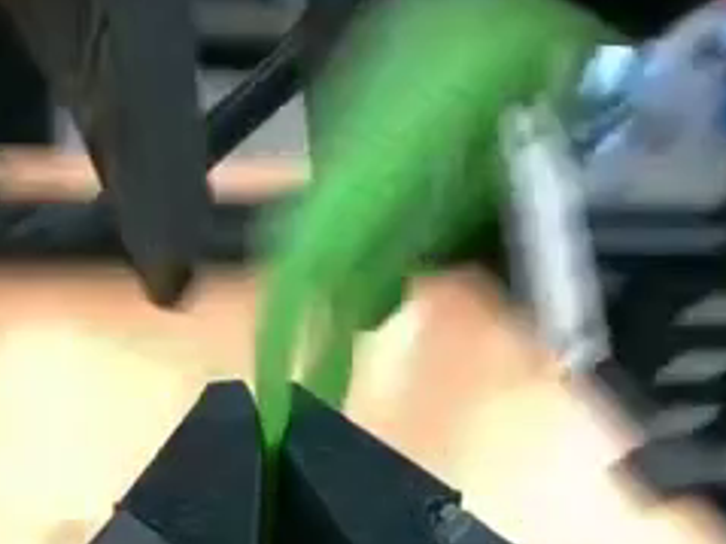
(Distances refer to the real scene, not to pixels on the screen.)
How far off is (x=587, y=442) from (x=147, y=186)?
38.3cm

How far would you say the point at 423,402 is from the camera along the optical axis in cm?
47.6

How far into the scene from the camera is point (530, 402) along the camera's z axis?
494mm

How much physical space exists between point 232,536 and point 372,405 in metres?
0.398

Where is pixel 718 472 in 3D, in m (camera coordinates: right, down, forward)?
(0.147, 0.085, 0.454)

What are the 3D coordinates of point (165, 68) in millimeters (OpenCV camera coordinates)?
(-24, -25, 119)

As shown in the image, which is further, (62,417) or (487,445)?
(487,445)

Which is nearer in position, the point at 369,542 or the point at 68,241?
the point at 369,542

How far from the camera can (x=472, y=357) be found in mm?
525

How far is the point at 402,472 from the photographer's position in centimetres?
8.4

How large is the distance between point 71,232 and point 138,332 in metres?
0.082

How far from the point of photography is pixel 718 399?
703mm

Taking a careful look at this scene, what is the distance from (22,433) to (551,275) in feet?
0.945

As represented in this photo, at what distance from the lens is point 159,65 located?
11.9 centimetres

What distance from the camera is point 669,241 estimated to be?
666 mm

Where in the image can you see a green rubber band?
(405,144)

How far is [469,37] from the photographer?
12.8 centimetres

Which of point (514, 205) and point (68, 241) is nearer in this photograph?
point (68, 241)
